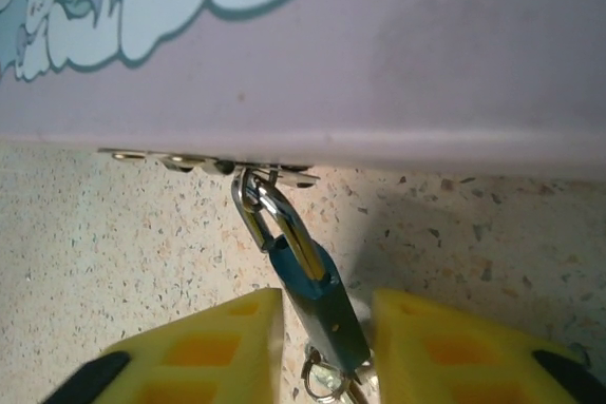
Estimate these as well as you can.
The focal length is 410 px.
Starting from the current fingertip position, how should the arm move in the gripper frame to reach the padlock at (318, 303), in millimeters?
Answer: Left: 2mm, up: 11mm, back: 9mm.
